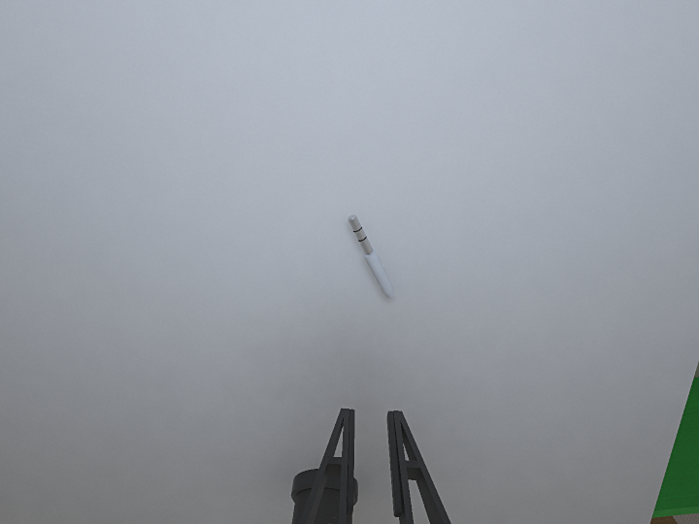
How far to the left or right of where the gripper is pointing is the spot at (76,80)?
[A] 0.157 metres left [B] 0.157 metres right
[A] 0.157 metres left
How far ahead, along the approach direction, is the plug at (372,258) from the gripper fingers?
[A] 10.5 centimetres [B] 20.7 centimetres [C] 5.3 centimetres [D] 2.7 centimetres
[A] 10.5 centimetres
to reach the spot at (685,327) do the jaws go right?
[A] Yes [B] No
[A] Yes
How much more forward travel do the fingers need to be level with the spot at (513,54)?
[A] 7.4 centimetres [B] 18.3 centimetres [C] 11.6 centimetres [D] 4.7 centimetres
[C] 11.6 centimetres
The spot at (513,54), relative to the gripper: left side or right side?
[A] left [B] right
[B] right
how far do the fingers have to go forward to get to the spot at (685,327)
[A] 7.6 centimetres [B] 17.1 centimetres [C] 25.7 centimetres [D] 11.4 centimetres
[D] 11.4 centimetres
